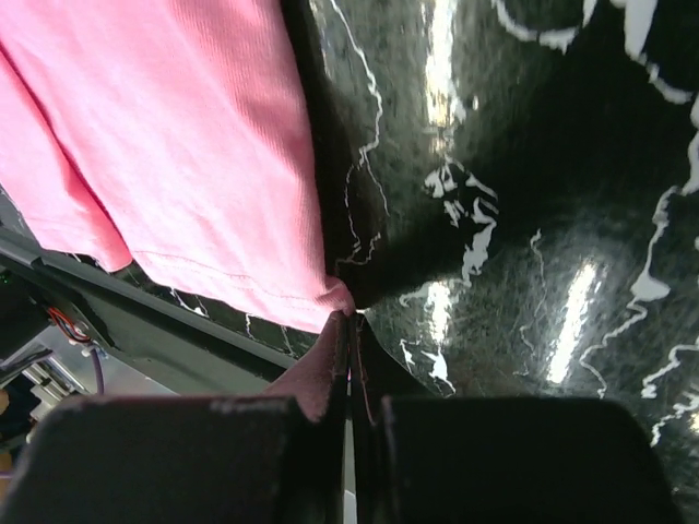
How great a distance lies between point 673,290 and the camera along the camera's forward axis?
0.307 feet

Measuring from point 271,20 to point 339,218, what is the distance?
0.058 meters

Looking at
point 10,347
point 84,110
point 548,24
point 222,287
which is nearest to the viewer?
point 548,24

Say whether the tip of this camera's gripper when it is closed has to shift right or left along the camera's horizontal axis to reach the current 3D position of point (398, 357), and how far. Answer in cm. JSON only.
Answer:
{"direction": "right", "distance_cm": 1.9}

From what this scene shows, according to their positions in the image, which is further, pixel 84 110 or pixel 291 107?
pixel 84 110

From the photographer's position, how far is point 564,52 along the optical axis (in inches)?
2.96

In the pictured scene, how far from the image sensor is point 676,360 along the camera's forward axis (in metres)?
0.105

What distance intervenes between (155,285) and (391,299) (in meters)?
0.171

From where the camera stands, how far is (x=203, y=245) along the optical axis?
0.177 m

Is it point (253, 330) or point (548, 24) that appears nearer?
point (548, 24)

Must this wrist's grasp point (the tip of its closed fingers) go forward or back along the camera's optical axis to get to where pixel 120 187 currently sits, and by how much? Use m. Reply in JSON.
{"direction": "forward", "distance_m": 0.034}

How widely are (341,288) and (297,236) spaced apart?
27mm

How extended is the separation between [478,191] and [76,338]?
1.484 feet

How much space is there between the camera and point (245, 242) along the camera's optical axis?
15.6 centimetres

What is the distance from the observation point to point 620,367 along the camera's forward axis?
0.115 metres

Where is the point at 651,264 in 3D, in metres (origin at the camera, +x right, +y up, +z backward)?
(0.065, 0.000, -0.092)

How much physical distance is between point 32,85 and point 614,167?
0.204 m

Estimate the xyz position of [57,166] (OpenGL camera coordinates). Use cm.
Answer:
(-13.7, 4.6, -19.6)

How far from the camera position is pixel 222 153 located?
13.2cm

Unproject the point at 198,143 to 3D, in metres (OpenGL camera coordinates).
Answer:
(-0.049, 0.039, -0.135)

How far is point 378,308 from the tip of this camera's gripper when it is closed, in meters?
0.013

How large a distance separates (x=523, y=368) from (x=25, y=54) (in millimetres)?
207

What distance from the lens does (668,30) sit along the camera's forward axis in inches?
2.61

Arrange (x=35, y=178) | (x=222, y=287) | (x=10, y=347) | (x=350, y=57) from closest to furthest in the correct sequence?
(x=350, y=57) → (x=222, y=287) → (x=35, y=178) → (x=10, y=347)

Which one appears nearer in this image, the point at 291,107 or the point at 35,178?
the point at 291,107

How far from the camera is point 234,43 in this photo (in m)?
0.101

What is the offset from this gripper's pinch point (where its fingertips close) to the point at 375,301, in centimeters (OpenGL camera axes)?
(0.9, 0.7, -0.4)
